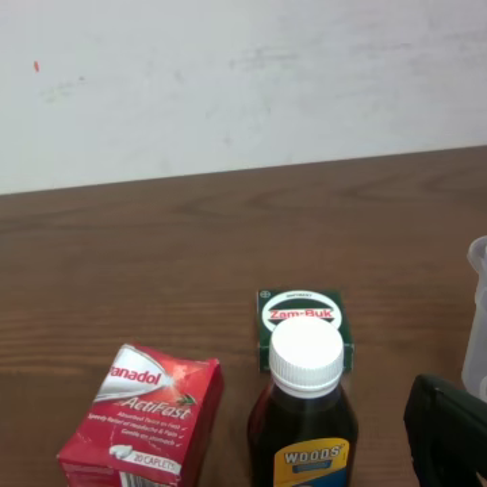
Prompt: Holding the white cap at 306,352 still, which way must the gripper be shifted, right or left as the camera sees it, to end up at the white cap at 306,352?
A: left
B: right
Response: B: right

Prompt: To drag the red Panadol box at 137,445 toward the middle of the image, which side of it do you hold, right or left?
A: right
B: left
Response: A: right

